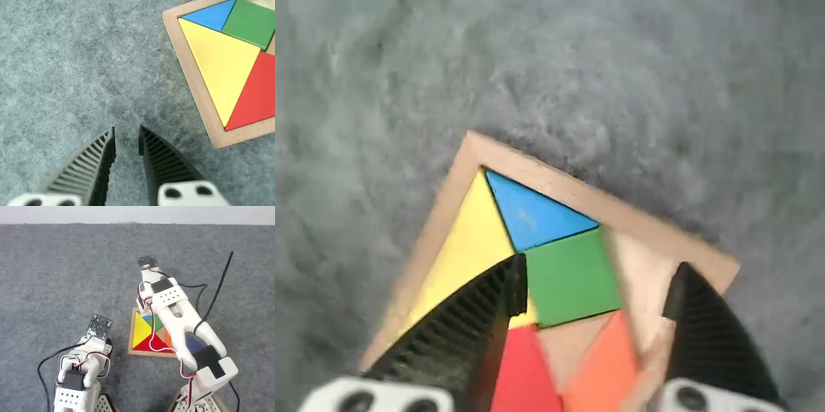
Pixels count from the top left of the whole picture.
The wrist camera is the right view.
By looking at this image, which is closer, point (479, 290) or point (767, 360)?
point (479, 290)

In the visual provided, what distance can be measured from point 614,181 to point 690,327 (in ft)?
0.254

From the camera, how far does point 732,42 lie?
0.145 metres

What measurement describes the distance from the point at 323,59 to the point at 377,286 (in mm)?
100

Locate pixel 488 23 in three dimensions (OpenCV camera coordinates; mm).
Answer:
(-22, -68, 150)

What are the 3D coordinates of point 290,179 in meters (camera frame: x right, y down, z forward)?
(-0.112, -0.010, 0.172)

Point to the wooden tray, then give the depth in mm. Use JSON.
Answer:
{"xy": [560, 188], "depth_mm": 156}

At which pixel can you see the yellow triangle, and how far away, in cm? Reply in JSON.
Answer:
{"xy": [467, 257], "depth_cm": 16.5}

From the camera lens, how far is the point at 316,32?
15.6cm

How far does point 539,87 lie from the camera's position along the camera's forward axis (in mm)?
154

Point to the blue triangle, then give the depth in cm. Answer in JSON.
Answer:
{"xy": [532, 216], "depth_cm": 15.7}

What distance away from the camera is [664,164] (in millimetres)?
158

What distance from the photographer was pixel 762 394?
7.6 centimetres

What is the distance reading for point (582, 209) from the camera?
157mm

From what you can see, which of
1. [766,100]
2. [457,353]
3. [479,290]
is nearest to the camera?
[457,353]

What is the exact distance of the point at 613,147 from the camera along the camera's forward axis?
157mm

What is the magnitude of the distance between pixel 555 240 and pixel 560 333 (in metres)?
0.041

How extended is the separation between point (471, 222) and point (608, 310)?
0.068 metres

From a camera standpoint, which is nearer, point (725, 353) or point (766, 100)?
point (725, 353)

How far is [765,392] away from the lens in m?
0.077

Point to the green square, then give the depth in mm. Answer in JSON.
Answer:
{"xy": [572, 279], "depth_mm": 162}
